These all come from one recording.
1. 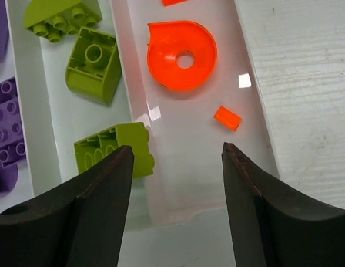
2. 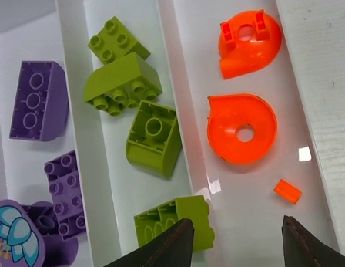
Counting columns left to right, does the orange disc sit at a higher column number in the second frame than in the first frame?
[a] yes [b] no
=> a
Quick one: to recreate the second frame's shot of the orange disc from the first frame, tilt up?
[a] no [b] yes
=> b
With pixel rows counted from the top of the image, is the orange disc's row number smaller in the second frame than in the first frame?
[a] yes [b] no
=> b
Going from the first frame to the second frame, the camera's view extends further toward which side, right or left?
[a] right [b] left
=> b
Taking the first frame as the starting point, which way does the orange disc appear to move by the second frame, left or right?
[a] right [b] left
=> a
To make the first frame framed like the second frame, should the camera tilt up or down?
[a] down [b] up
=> b
